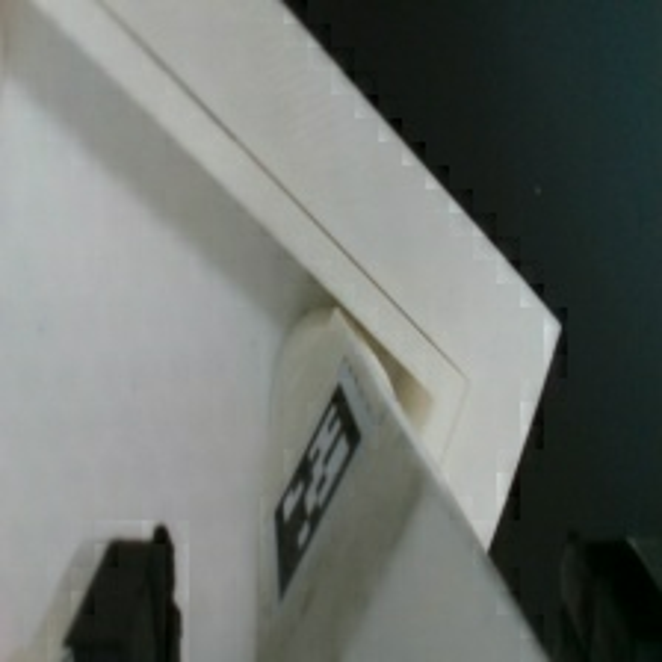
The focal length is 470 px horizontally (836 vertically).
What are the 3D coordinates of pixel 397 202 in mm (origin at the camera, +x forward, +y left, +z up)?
(114, -15, 17)

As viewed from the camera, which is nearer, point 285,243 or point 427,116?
point 285,243

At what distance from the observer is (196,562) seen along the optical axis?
14.2 centimetres

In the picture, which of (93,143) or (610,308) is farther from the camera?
(610,308)

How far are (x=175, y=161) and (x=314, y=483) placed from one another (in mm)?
73

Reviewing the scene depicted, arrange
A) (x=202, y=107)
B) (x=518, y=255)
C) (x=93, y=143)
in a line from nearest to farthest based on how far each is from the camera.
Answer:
(x=202, y=107), (x=93, y=143), (x=518, y=255)

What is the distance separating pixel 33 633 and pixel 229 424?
0.215 feet

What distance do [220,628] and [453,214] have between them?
0.099 m

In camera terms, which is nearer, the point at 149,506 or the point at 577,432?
the point at 149,506

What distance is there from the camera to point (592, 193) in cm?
15.6

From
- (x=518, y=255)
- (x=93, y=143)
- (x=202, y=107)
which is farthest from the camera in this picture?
(x=518, y=255)

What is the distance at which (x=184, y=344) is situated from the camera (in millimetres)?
134

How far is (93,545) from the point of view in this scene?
0.445 feet

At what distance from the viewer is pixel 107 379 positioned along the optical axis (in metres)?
0.131

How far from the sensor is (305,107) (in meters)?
0.107

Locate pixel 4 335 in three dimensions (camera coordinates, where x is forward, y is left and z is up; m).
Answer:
(0.125, 0.089, -0.001)

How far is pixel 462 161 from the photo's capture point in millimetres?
146

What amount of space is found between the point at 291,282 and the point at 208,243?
0.079 ft

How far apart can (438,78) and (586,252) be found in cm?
6.2

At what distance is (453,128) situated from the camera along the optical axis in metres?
0.145

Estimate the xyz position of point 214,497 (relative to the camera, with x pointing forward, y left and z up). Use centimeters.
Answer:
(14.1, 3.7, -2.9)

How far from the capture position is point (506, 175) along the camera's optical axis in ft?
0.491

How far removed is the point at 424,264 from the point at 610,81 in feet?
0.278
